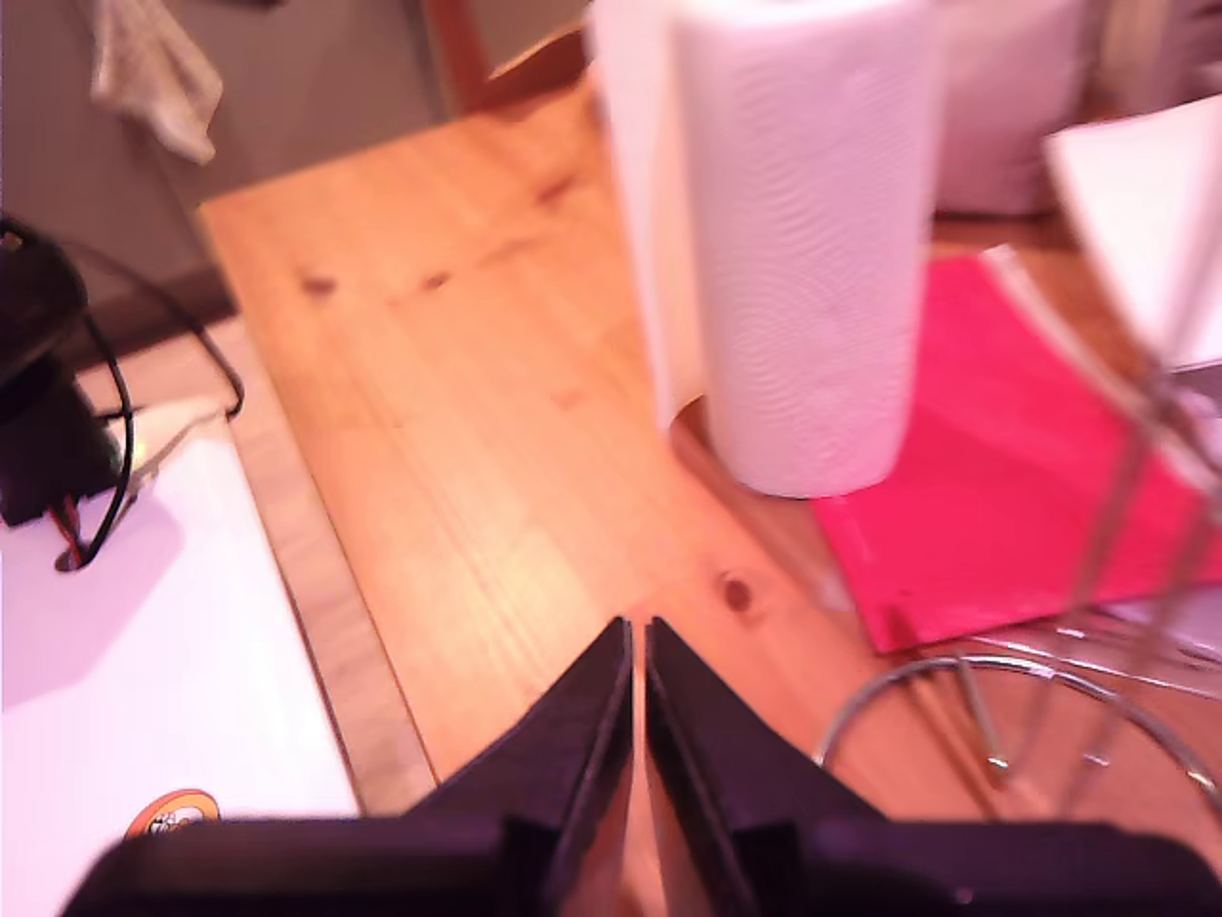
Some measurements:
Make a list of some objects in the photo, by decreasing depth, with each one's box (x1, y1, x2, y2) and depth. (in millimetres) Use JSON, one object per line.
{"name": "beige cloth", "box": [92, 0, 223, 164], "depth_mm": 1269}
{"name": "white paper sheet", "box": [1048, 97, 1222, 367], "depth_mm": 446}
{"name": "red folder", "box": [811, 258, 1201, 651], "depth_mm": 379}
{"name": "white paper sheet", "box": [0, 437, 357, 917], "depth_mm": 374}
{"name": "white paper towel roll", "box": [674, 0, 938, 497], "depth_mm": 284}

